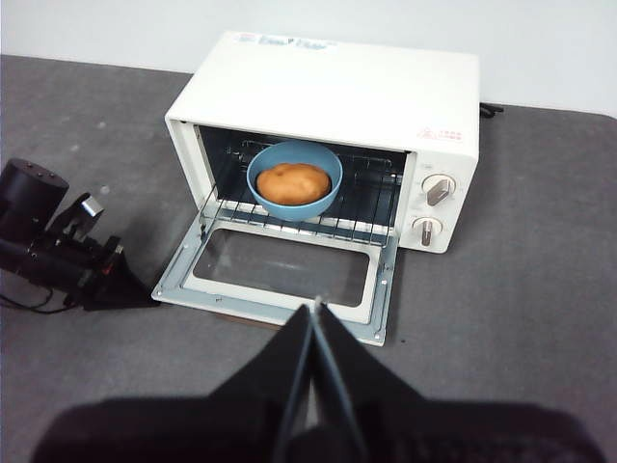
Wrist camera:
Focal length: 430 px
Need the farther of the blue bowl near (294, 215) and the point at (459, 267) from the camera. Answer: point at (459, 267)
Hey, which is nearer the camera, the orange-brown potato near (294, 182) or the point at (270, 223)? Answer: orange-brown potato near (294, 182)
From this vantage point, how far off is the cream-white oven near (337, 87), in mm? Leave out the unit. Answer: 534
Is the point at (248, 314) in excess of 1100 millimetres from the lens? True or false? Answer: false
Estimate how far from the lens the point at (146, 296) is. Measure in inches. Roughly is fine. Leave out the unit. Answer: 22
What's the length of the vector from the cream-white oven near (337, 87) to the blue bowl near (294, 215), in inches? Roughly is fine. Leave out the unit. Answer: 7
